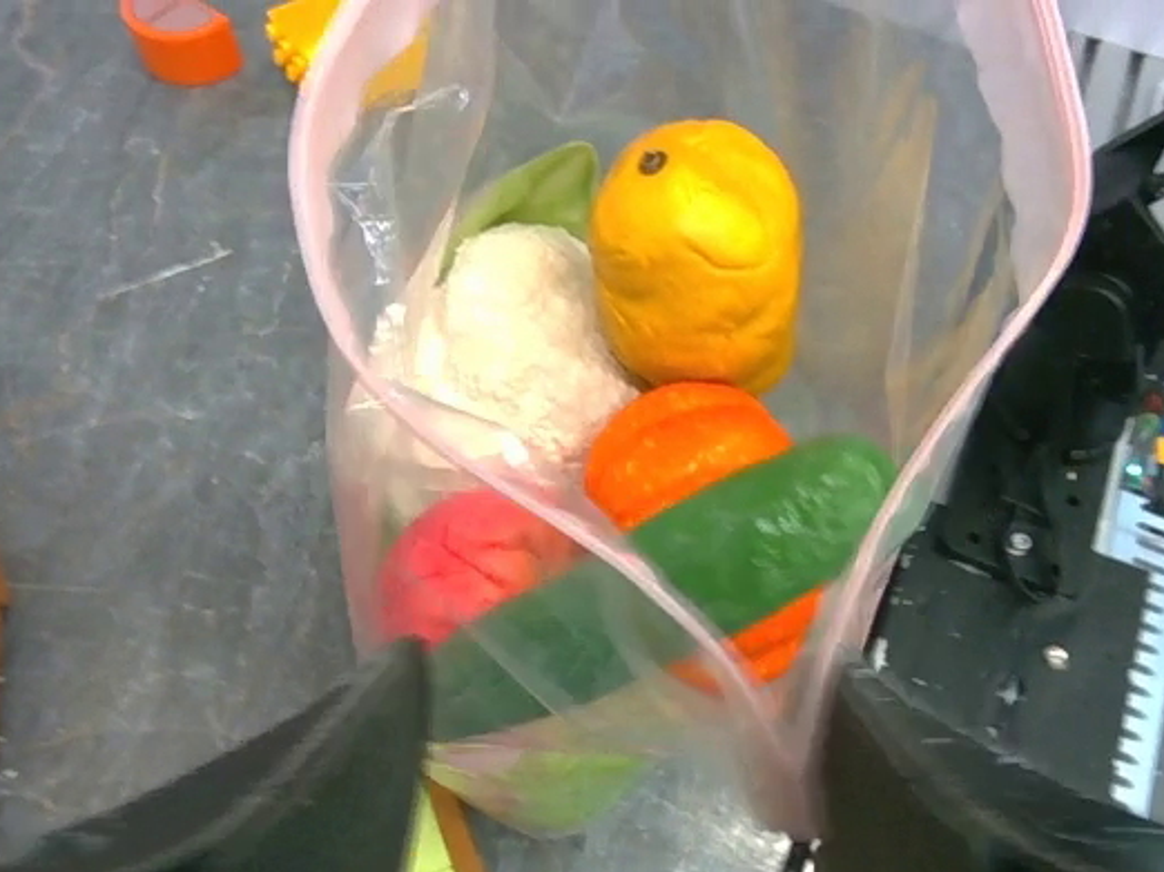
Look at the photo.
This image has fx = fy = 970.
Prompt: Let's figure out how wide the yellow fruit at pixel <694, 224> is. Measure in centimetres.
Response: About 5.0 cm, judging by the image.

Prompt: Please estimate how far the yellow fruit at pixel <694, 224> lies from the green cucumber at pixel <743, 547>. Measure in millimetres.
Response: Around 85 mm, point to point.

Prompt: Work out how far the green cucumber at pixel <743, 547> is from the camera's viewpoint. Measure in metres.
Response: 0.176 m from the camera.

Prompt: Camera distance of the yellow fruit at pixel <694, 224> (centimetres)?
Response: Looks like 21.9 cm.

